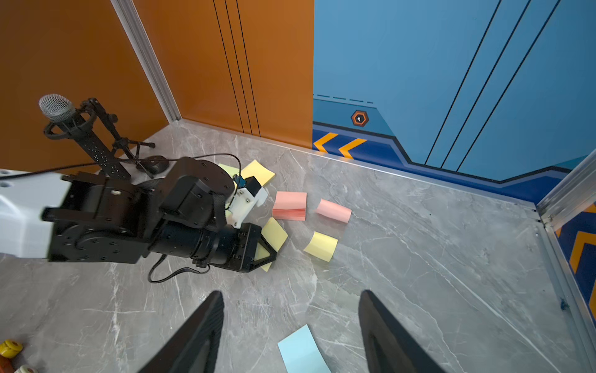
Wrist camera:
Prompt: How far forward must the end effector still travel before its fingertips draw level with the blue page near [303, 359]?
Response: 10.2 cm

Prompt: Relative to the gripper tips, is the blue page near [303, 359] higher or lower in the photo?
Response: lower

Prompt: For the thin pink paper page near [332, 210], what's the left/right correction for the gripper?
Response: right 9.1 cm

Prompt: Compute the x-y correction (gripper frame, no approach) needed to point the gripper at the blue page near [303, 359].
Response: right 1.5 cm, down 26.3 cm

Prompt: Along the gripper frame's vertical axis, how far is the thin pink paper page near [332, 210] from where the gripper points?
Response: down 18.3 cm

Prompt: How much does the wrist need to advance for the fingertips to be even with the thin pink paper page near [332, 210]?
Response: 34.4 cm

